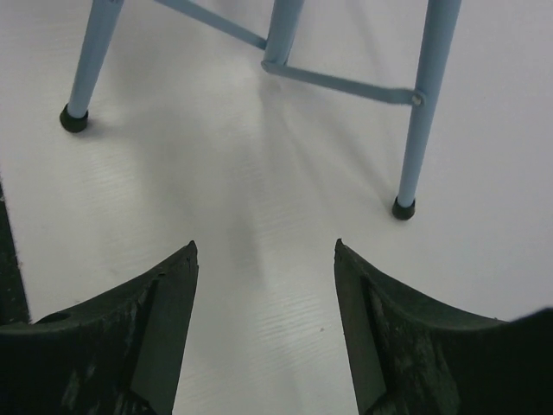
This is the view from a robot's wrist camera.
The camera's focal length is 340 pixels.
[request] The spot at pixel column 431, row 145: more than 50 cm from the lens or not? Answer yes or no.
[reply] no
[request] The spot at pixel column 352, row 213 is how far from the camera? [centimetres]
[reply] 31.4 cm
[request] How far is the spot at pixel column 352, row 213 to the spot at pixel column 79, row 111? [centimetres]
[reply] 24.3 cm
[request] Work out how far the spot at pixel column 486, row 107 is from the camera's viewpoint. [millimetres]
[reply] 347 mm
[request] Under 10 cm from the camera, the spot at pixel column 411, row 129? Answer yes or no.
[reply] no
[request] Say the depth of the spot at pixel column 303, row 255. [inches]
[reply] 11.9 in
